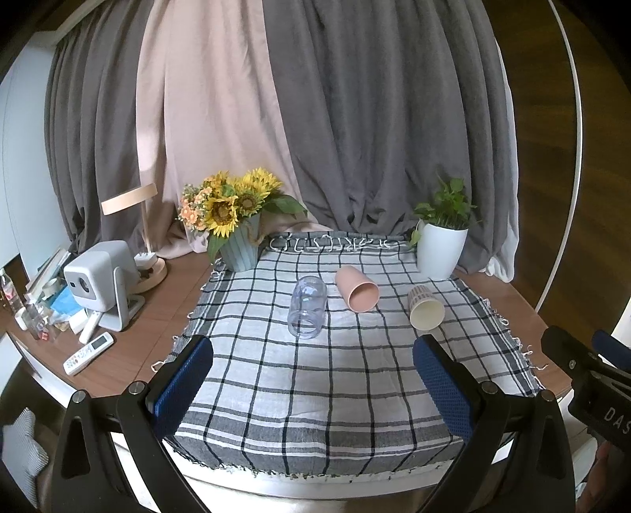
Query: How far away does the cream paper cup at pixel (425, 308) sit from the point where this was shot?
Result: 43 cm.
Query: Along the viewing direction, how far away is the point at (411, 131)?
Result: 60 cm.
Query: Check: the pink cup at pixel (357, 289) nearer than 100 cm to camera? True or false?
Result: True.
Query: Please report the distance between the lens and the point at (129, 261).
Result: 46 cm.
Query: Can you measure the cream paper cup at pixel (425, 308) to the pink cup at pixel (357, 289)?
Result: 16 cm.
Query: Depth-wise, the point at (377, 472) or the point at (134, 228): which comes first?
Result: The point at (377, 472).
